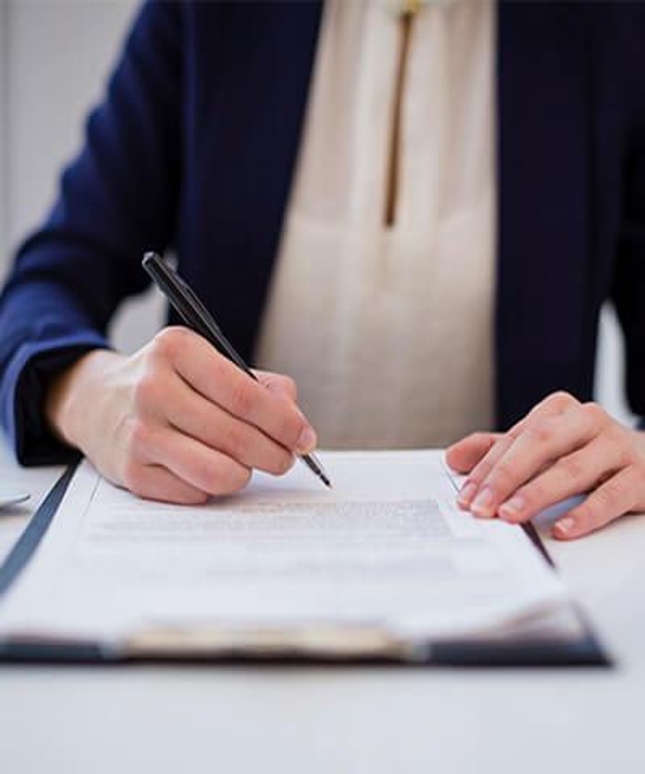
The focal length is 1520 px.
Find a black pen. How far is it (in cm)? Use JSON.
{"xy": [207, 328], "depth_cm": 68.6}
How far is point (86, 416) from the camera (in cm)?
73.8
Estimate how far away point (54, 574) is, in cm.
55.5
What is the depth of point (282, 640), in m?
0.510
